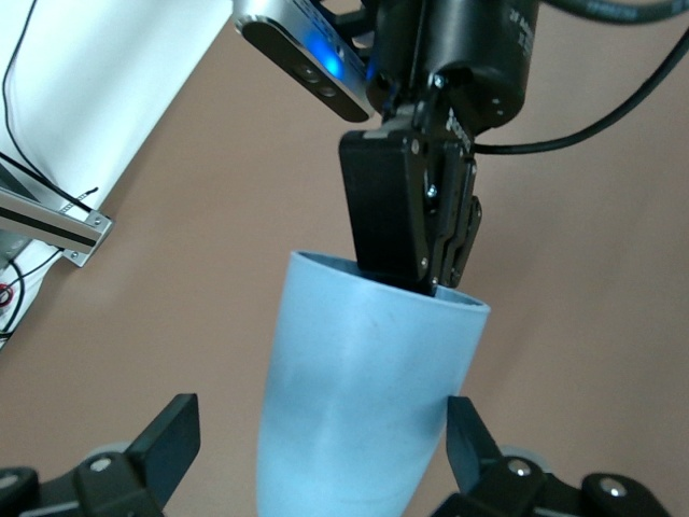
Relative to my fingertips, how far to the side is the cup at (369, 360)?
Right: 1.8 cm

